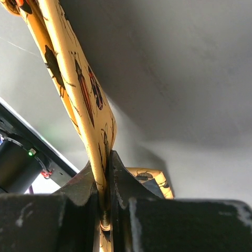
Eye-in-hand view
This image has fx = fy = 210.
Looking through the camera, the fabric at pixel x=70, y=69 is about 7.3 centimetres away.
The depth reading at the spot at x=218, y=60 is 9.1 centimetres.
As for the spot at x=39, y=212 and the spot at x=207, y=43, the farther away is the spot at x=207, y=43.
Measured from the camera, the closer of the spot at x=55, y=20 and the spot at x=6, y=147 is the spot at x=55, y=20.
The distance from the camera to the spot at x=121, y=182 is 9.0 centimetres.
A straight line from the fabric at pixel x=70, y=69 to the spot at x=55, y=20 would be 1.6 centimetres long.
